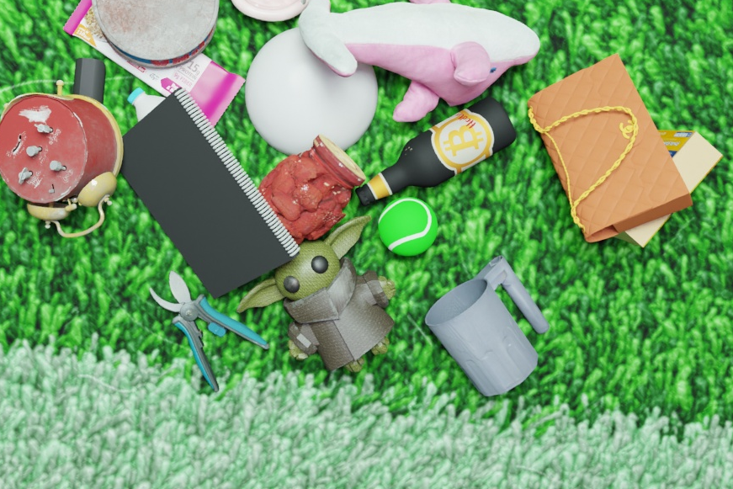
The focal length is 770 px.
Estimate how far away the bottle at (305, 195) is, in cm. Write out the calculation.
Edges: (278, 218), (355, 163)
True span ≈ 10.2 cm
Span in pixels = sqrt((355 - 278)^2 + (218 - 163)^2) = 95 px
Distance = focal length * true span / span in pixels = 770 * 10.2 / 95 = 82.7 cm
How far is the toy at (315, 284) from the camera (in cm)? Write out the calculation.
Edges: (237, 310), (369, 217)
True span ≈ 17.8 cm
Span in pixels = sqrt((369 - 237)^2 + (310 - 217)^2) = 161 px
Distance = focal length * true span / span in pixels = 770 * 17.8 / 161 = 85.1 cm
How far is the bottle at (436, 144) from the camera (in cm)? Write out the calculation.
Edges: (358, 197), (508, 116)
True span ≈ 18.9 cm
Span in pixels = sqrt((508 - 358)^2 + (197 - 116)^2) = 170 px
Distance = focal length * true span / span in pixels = 770 * 18.9 / 170 = 85.6 cm
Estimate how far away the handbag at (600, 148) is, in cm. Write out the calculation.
Edges: (568, 76), (641, 224)
True span ≈ 17.3 cm
Span in pixels = sqrt((641 - 568)^2 + (224 - 76)^2) = 165 px
Distance = focal length * true span / span in pixels = 770 * 17.3 / 165 = 80.7 cm
